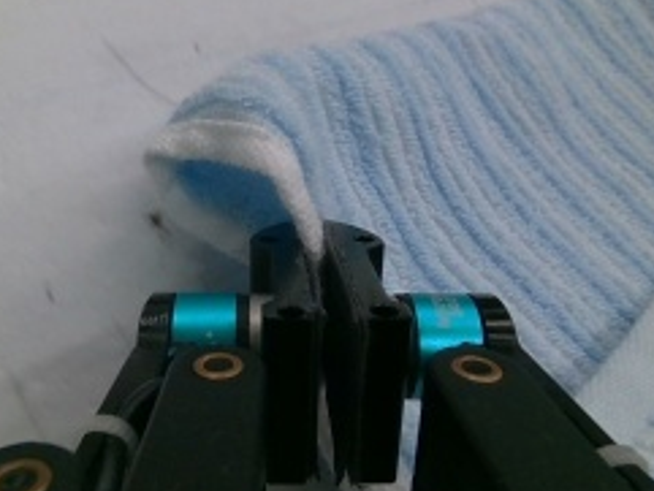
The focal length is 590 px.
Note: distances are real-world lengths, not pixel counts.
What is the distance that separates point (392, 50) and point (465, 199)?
52mm

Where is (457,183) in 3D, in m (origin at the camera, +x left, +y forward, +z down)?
(-0.033, 0.155, -0.016)

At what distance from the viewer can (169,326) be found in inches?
3.09

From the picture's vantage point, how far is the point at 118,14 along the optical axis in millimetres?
148

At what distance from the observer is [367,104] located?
154mm

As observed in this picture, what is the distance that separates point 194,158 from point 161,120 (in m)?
0.041

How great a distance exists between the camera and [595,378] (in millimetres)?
126

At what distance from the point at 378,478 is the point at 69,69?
0.111 metres

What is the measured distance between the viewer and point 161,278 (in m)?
0.112

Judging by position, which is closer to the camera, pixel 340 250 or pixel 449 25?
pixel 340 250

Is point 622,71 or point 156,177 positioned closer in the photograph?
point 156,177

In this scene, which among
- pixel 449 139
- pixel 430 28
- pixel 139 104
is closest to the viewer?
pixel 139 104

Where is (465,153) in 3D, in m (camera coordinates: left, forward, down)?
(-0.037, 0.167, -0.025)

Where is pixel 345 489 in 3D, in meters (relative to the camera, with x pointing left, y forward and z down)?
(-0.003, 0.091, 0.037)

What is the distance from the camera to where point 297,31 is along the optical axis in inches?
6.85

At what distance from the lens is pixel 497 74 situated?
0.192 m

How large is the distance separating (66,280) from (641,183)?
17.2cm

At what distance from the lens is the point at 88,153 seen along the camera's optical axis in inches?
4.75

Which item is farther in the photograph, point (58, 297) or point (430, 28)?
point (430, 28)

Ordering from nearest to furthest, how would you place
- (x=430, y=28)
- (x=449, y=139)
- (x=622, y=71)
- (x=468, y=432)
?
(x=468, y=432), (x=449, y=139), (x=430, y=28), (x=622, y=71)

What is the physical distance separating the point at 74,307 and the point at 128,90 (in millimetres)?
59

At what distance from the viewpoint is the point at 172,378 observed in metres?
0.066

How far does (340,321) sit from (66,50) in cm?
9.9
